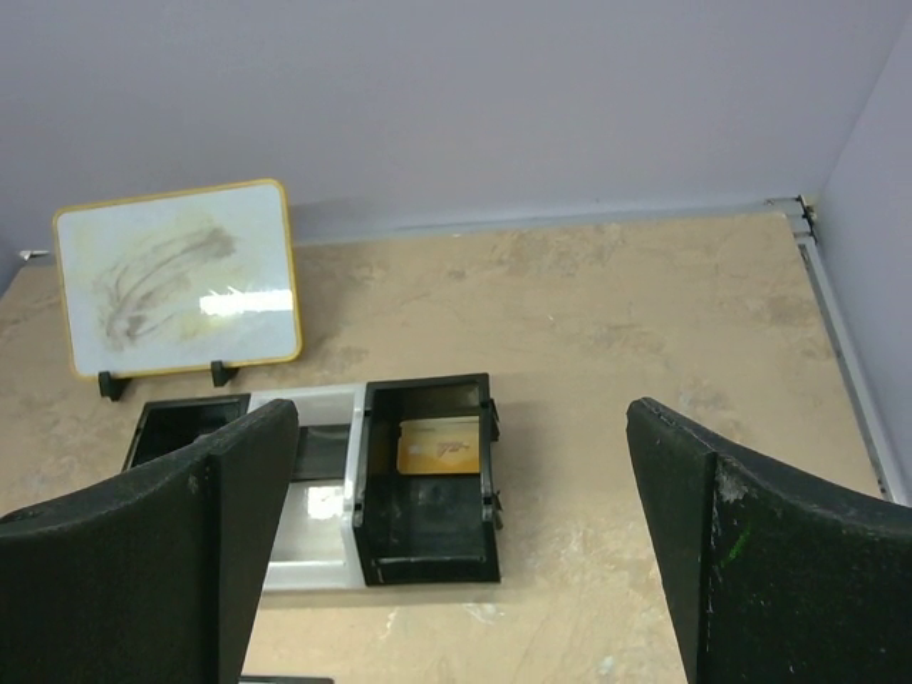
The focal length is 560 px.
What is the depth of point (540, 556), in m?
0.507
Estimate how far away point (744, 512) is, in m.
0.087
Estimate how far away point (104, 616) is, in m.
0.071
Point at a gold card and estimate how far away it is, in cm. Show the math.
Pixel: (441, 448)
Edges: (437, 419), (438, 473)
Span in the image = √((438 - 437)² + (473 - 419)²) = 54 px
True span ≈ 5.7 cm
Distance = focal length × true span / span in the image = 560 × 5.7 / 54 = 59.1 cm
